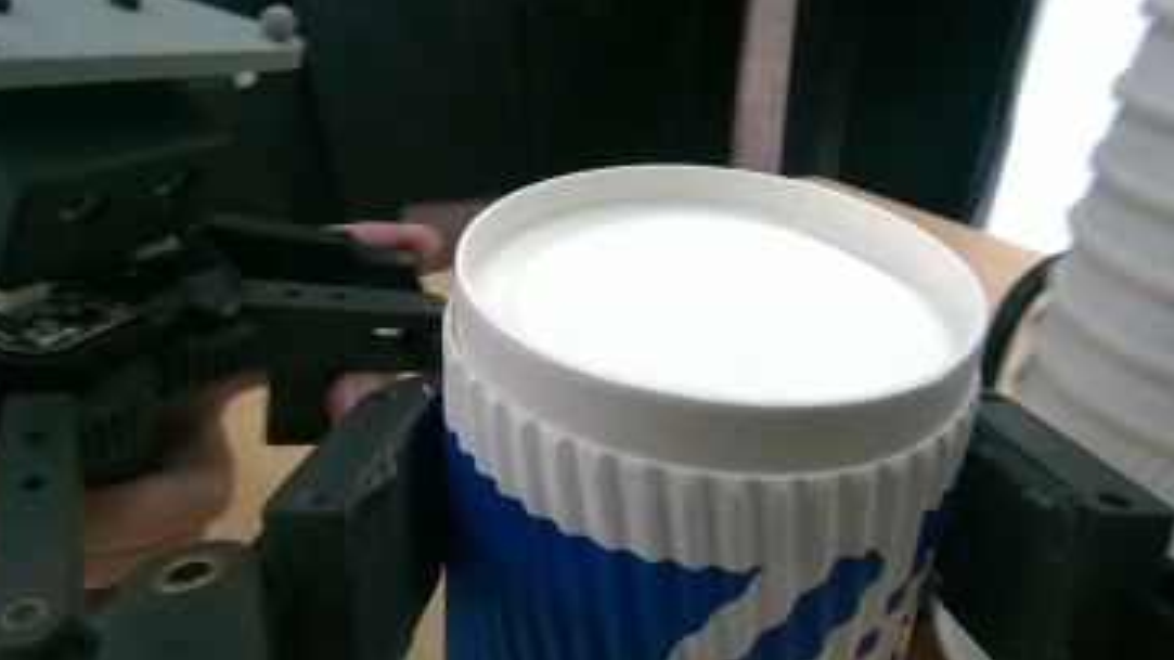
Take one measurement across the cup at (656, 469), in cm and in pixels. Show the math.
True size ≈ 5.1 cm
Edges: (450, 465), (954, 476)
Size in pixels = √((954 - 450)² + (476 - 465)²) = 504 px
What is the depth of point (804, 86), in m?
1.52
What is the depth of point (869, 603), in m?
0.07
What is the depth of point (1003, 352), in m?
0.17
